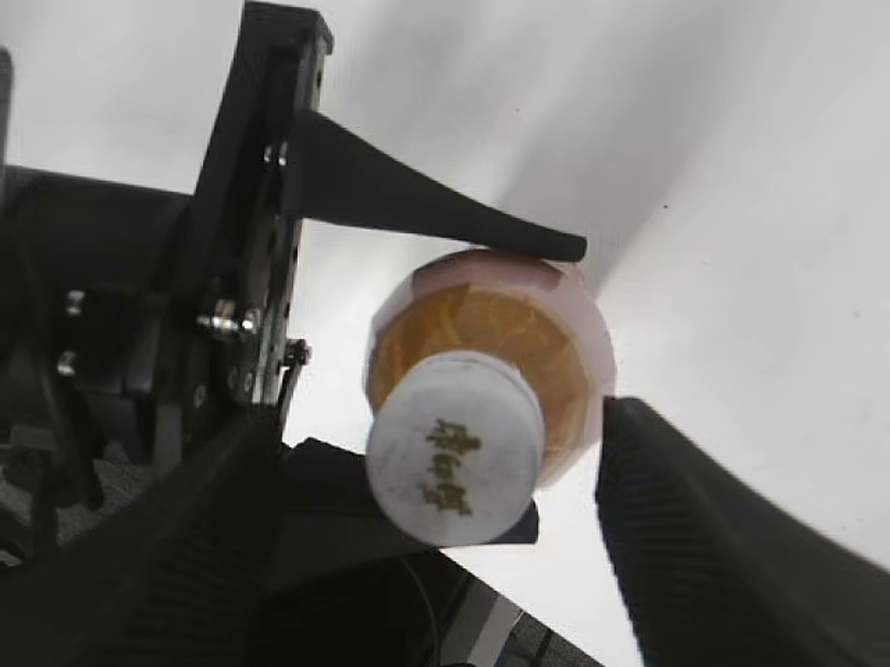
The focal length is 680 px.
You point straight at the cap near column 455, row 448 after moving 0.2 cm right and 0.7 cm up.
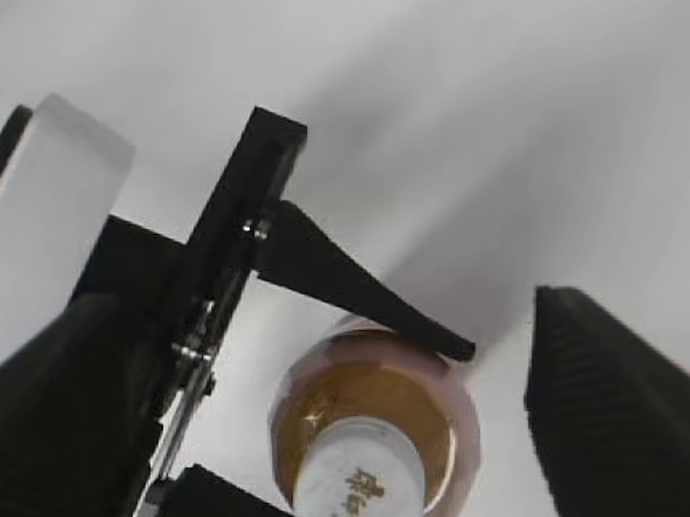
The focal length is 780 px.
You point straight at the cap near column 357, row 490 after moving 0.7 cm right and 6.0 cm down.
